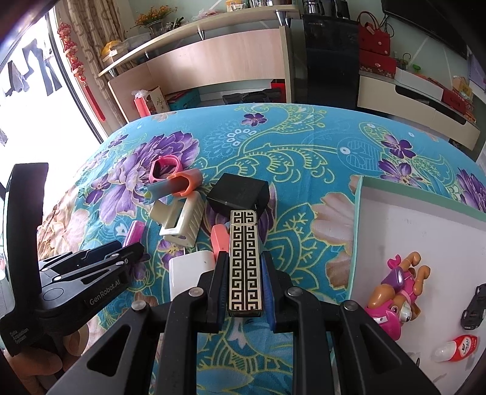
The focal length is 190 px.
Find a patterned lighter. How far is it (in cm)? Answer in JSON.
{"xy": [245, 302], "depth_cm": 9.0}
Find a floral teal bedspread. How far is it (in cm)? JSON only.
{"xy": [311, 152], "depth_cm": 22.2}
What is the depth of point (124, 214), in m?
0.221
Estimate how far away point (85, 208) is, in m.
0.251
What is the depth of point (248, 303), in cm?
8.9
